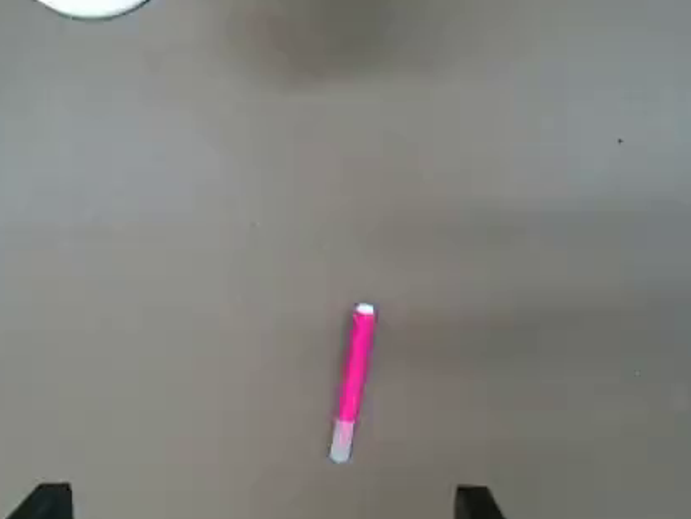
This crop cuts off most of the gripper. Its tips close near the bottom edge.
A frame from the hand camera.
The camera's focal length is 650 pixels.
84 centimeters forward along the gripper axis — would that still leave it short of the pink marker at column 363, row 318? No.
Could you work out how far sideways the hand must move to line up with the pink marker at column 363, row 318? The horizontal offset in the image from the tool tip to the pink marker at column 363, row 318 is 5.1 centimeters right.
